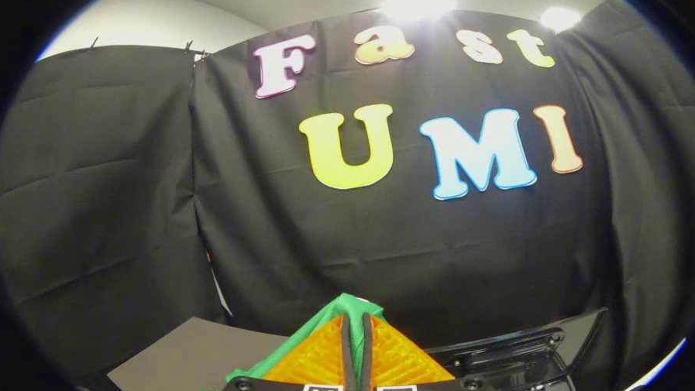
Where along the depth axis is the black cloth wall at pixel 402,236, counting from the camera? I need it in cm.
roughly 81.7 centimetres

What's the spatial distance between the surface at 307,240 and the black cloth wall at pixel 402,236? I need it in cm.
roughly 33.1 centimetres

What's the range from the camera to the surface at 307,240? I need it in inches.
roughly 34.4 inches

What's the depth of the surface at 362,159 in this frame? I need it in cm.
roughly 85.7 centimetres

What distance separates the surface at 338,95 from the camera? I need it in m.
roughly 0.878 metres

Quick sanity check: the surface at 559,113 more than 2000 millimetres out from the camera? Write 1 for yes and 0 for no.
0

